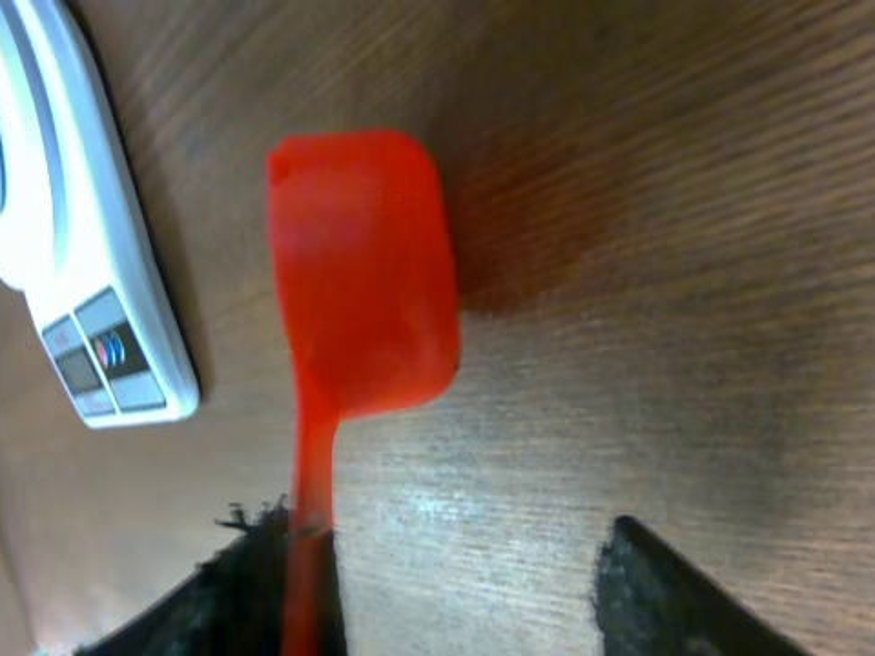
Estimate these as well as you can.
1. In this image, is the white scale near column 64, row 243 less than 100 mm from the tips of the fingers? (Y/N)
N.
